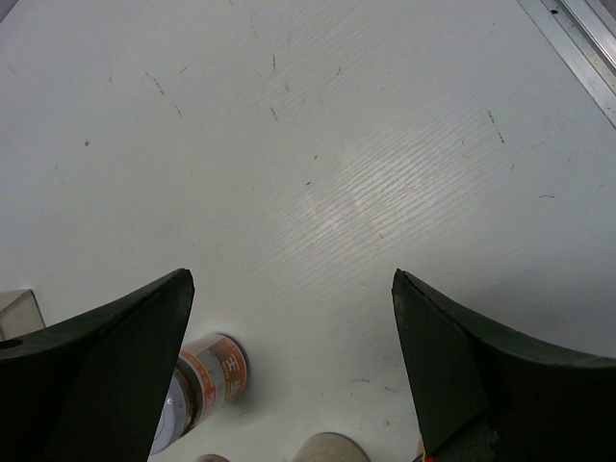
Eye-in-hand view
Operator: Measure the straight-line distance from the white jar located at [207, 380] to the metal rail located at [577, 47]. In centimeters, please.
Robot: ~35.1 centimeters
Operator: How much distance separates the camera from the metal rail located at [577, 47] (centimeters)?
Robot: ~25.4 centimeters
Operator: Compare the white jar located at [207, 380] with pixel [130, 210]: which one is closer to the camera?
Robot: the white jar located at [207, 380]
